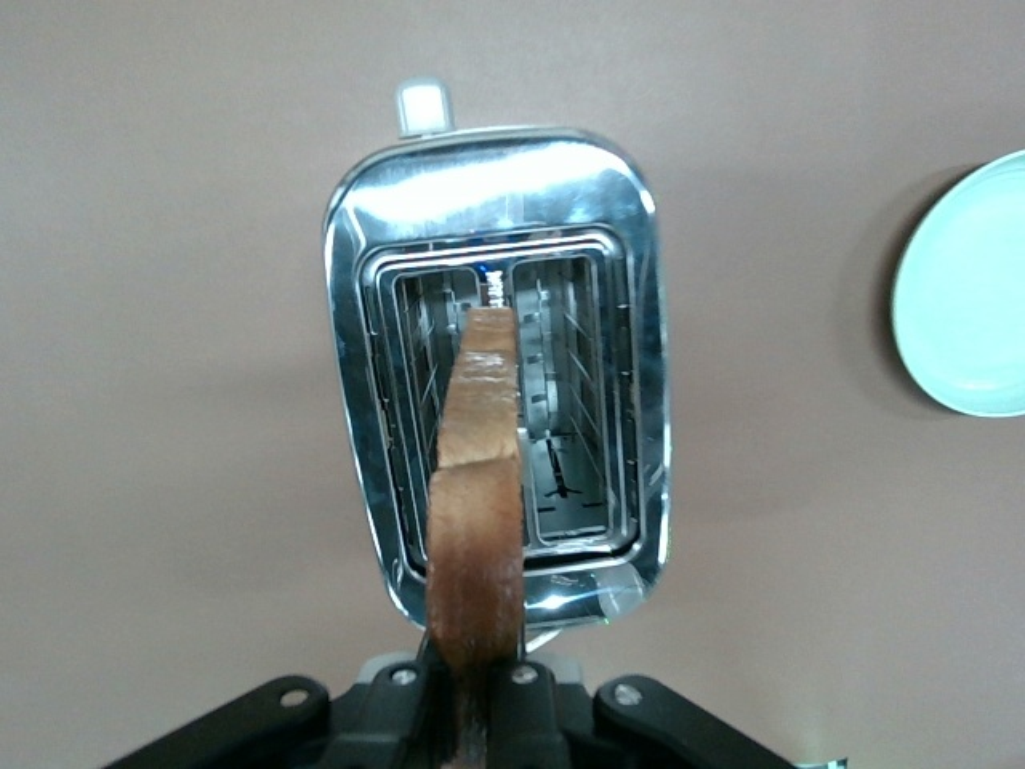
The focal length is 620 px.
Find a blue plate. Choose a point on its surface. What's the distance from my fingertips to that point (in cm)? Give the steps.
Where the fingertips would meet: pixel (478, 626), depth ≈ 16.4 cm
Blue plate: pixel (958, 289), depth ≈ 46.6 cm
Ahead = object depth − fingertip depth = 46.6 − 16.4 = 30.2 cm
Right of the fingertips ≈ 34.5 cm
Down from the fingertips ≈ -14.0 cm
Straight-line distance = √(ahead² + right² + down²) = √(30.2² + 34.5² + (-14.0)²) = 47.9 cm
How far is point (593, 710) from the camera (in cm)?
11.2
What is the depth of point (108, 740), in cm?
54.3
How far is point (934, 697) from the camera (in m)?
0.583
